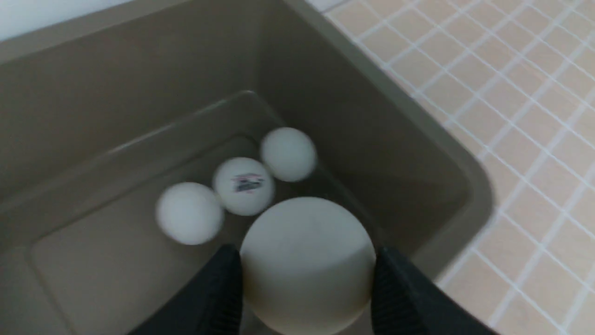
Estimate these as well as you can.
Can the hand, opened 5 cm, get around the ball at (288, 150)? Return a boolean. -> true
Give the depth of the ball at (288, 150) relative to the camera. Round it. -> 0.30 m
